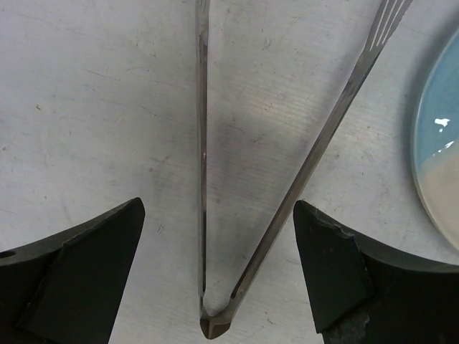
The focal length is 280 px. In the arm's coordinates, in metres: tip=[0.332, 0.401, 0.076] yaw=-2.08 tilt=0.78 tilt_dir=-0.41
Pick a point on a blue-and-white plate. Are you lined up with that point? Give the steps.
Blue-and-white plate: pixel (435, 129)
Where the gripper would land if lowered straight down: (229, 190)
Gap right in the picture ≈ 0.135 m
Gap up in the picture ≈ 0.043 m
Picture right, in the arm's axes = (cos(yaw), sin(yaw)) = (cos(-2.08), sin(-2.08)) = (-0.487, -0.873)
Picture up, in the arm's axes = (-sin(yaw), cos(yaw)) = (0.873, -0.487)
Move = gap right × picture right + gap up × picture up = 0.135 × (-0.487, -0.873) + 0.043 × (0.873, -0.487) = (-0.028, -0.139) m
Target = tip + move = (0.332, 0.401) + (-0.028, -0.139) = (0.304, 0.262) m
Distance to move = √((-0.028)² + (-0.139)²) = 0.142 m
Lined up (within 0.02 m)? 0.142 ≥ 0.02, so no
